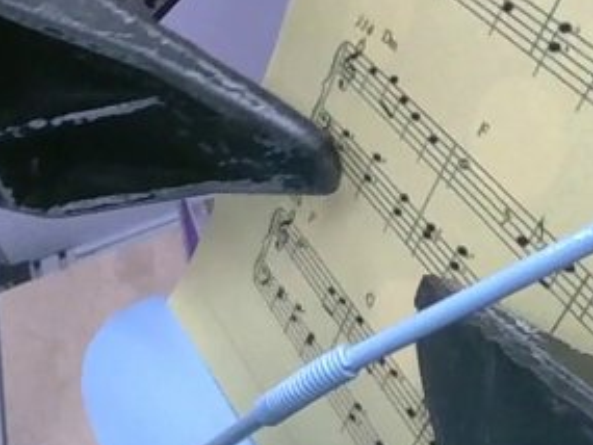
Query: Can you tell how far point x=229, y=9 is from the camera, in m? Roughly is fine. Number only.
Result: 0.85
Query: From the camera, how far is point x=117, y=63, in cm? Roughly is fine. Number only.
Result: 17
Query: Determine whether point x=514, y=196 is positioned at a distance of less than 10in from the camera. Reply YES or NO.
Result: YES
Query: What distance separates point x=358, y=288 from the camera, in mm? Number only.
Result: 192
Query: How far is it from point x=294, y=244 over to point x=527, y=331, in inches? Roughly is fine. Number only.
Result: 4
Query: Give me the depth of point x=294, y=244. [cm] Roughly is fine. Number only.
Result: 21
